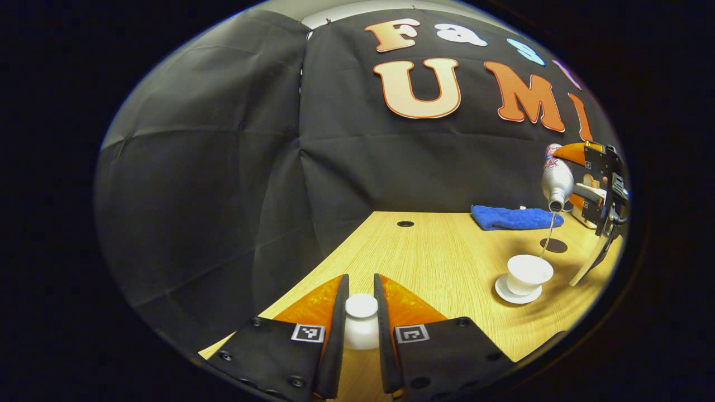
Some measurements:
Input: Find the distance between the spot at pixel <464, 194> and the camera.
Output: 56.8 centimetres from the camera.
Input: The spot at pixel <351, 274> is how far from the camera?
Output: It's 27.9 centimetres away.
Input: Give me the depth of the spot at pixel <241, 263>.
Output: Around 39.9 centimetres.
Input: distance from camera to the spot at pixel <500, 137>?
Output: That's 43.8 centimetres.
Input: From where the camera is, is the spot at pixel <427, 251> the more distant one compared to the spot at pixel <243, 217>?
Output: no
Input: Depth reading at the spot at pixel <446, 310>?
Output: I'd estimate 17.1 centimetres.
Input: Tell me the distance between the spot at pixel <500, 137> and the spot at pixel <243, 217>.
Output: Best guess: 87.6 centimetres.
